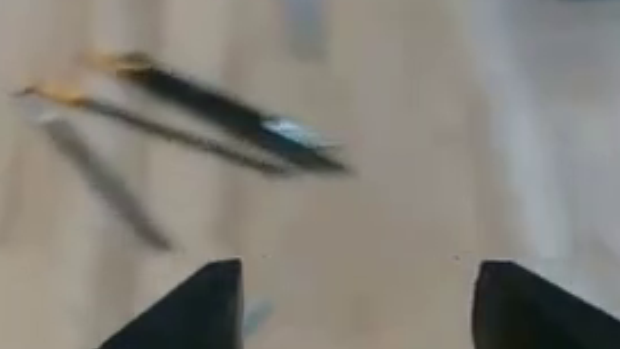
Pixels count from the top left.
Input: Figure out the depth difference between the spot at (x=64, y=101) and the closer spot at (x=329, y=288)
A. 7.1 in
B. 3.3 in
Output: B
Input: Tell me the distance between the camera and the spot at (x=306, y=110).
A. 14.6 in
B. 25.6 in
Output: A
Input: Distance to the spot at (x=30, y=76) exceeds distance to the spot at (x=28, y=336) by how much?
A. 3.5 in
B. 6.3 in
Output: A
